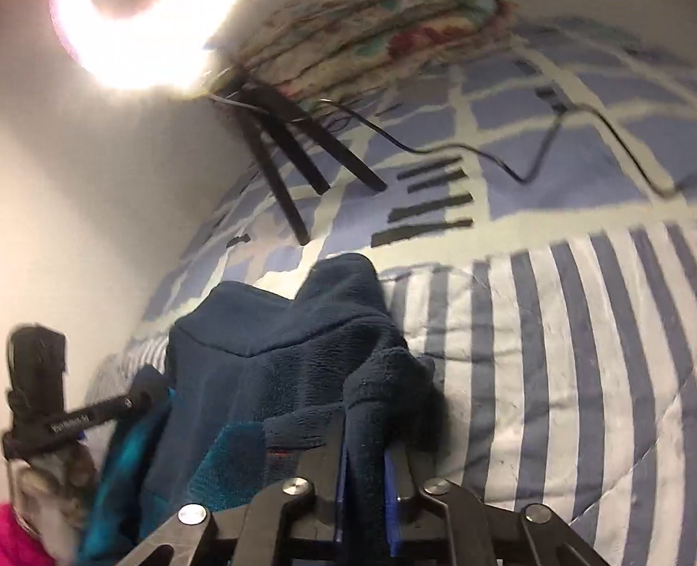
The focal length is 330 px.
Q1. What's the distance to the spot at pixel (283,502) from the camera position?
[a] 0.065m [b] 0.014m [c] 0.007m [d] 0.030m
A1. a

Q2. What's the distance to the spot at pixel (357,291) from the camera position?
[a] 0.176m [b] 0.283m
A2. a

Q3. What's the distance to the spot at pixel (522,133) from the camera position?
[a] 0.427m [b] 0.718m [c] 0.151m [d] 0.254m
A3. d

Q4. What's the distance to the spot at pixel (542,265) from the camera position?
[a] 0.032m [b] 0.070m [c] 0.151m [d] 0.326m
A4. c

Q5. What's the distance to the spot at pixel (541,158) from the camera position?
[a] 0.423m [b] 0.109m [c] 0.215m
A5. c

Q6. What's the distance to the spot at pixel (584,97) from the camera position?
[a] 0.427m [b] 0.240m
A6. b

